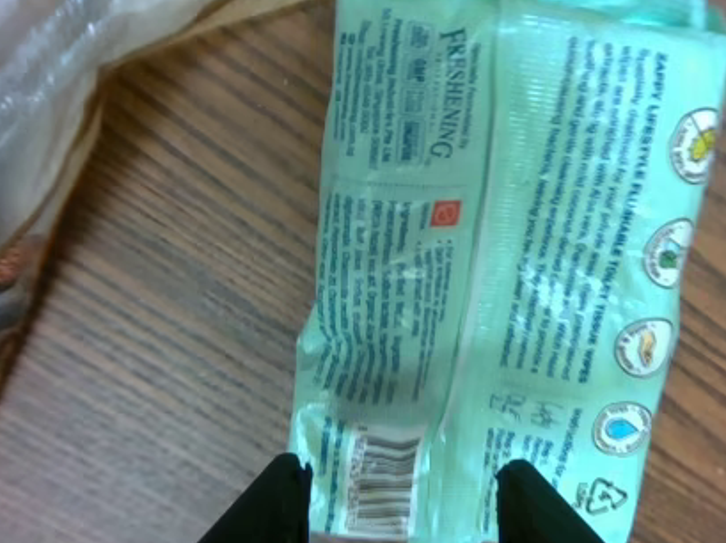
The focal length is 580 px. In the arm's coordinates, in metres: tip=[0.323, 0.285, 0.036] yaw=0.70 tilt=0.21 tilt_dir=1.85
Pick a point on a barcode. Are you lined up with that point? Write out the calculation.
Barcode: pixel (382, 467)
Where the gripper would land: (409, 429)
Error right in the picture ≈ -0.005 m
Error up in the picture ≈ -0.009 m
Picture right, in the arm's axes = (cos(yaw), sin(yaw)) = (cos(0.70), sin(0.70)) = (0.765, 0.644)
Picture up, in the arm's axes = (-sin(yaw), cos(yaw)) = (-0.644, 0.765)
Move = error right · picture right + error up · picture up = -0.005 · (0.765, 0.644) + (-0.009) · (-0.644, 0.765) = (0.002, -0.010) m
Goal = tip + move = (0.323, 0.285) + (0.002, -0.010) = (0.325, 0.275) m
Length of the move = √(0.002² + (-0.010)²) = 0.010 m
Lined up (within 0.02 m)? 0.010 < 0.02, so yes
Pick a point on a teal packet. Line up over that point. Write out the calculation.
Teal packet: pixel (528, 100)
Where the gripper would land: (409, 429)
Error right in the picture ≈ 0.018 m
Error up in the picture ≈ 0.062 m
Picture right, in the arm's axes = (cos(yaw), sin(yaw)) = (cos(0.70), sin(0.70)) = (0.765, 0.644)
Picture up, in the arm's axes = (-sin(yaw), cos(yaw)) = (-0.644, 0.765)
Move = error right · picture right + error up · picture up = 0.018 · (0.765, 0.644) + 0.062 · (-0.644, 0.765) = (-0.026, 0.059) m
Goal = tip + move = (0.323, 0.285) + (-0.026, 0.059) = (0.297, 0.344) m
Length of the move = √((-0.026)² + 0.059²) = 0.064 m
Already lined up (within 0.02 m)? 0.064 ≥ 0.02, so no
